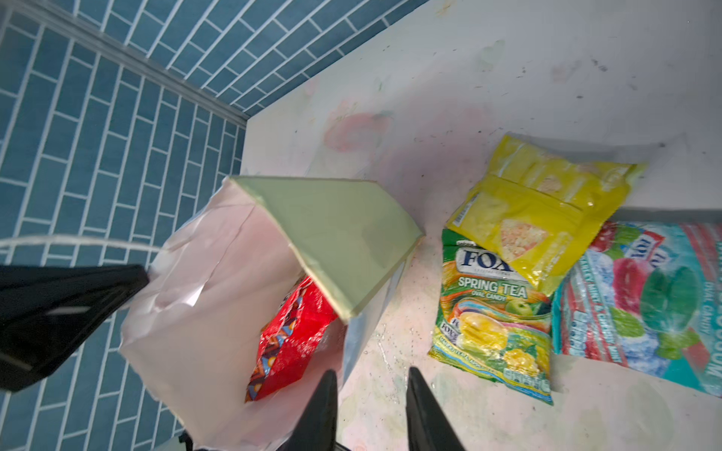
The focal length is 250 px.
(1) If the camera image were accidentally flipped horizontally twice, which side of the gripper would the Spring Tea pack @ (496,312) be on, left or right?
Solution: Right
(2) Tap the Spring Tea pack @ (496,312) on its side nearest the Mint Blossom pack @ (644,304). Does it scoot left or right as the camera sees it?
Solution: Left
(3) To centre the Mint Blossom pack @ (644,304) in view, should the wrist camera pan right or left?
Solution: Right
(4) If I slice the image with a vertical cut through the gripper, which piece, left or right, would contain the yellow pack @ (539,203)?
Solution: Right
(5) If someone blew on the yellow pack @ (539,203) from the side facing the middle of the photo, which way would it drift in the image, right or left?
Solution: Right
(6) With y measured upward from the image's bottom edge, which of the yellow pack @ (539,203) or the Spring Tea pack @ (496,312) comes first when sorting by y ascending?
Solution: The Spring Tea pack
